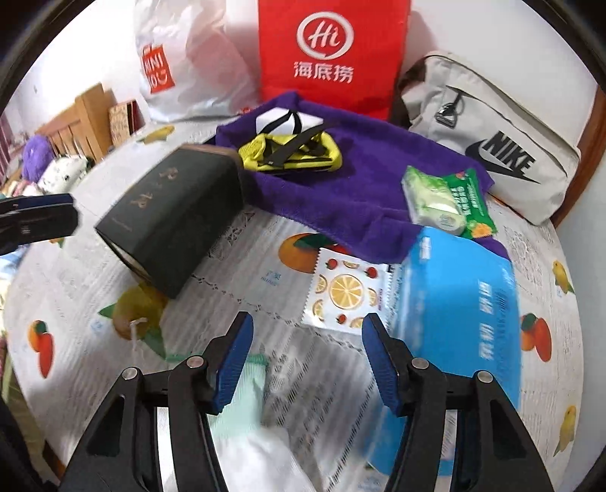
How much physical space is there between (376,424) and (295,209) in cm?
18.3

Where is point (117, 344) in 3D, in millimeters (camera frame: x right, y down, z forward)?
(-157, 72, 134)

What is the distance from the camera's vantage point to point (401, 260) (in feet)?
0.61

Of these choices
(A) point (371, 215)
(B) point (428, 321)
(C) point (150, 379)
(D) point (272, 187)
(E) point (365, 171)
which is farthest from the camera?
(E) point (365, 171)

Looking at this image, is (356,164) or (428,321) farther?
(356,164)

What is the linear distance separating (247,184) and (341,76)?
0.816 feet

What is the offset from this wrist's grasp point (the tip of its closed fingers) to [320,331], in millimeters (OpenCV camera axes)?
(8, 16, 32)

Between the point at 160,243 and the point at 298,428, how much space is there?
149mm

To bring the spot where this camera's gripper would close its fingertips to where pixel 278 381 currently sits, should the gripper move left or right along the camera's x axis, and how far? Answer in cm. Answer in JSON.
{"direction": "left", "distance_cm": 2.1}

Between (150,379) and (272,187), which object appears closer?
(150,379)

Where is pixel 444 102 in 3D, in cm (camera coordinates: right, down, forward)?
(19.8, -22.6, 24.1)

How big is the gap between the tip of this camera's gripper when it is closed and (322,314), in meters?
0.04

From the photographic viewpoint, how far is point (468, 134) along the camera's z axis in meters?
0.24

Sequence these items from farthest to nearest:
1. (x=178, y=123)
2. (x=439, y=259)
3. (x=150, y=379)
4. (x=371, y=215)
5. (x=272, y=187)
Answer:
(x=178, y=123) → (x=272, y=187) → (x=371, y=215) → (x=439, y=259) → (x=150, y=379)

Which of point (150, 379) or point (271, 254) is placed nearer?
point (150, 379)

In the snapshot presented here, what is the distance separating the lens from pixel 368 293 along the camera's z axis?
0.17 metres

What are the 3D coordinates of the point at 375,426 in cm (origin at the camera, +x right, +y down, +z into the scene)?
(4.6, 11.4, 12.2)

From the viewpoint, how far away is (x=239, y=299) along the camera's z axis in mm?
171

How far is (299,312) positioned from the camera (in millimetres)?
168

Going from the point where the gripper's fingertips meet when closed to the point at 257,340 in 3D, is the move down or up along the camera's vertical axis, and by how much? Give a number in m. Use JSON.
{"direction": "down", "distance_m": 0.022}

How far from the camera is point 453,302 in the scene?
113 mm

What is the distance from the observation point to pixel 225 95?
1.031 ft

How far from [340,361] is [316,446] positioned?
6.3 cm

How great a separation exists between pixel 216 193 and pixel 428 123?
1.011ft

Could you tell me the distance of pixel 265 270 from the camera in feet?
0.61

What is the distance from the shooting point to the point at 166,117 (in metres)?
0.34

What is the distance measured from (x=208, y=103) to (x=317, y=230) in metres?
0.32
